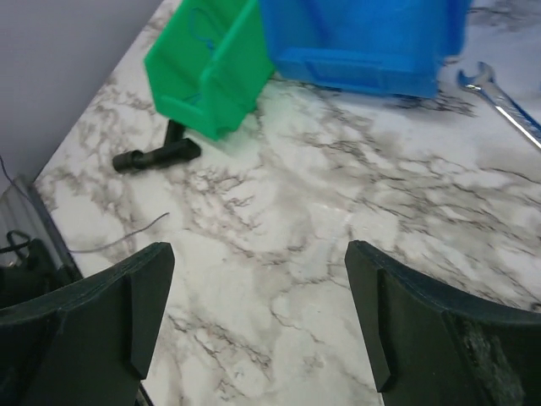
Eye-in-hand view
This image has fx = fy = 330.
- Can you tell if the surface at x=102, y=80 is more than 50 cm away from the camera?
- yes
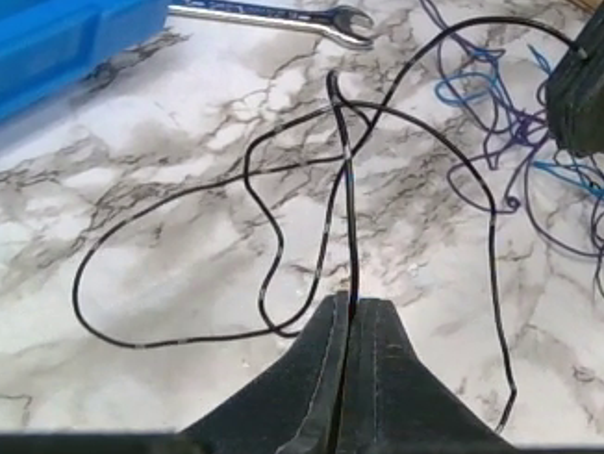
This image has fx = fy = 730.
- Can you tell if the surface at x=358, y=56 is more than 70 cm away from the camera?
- no
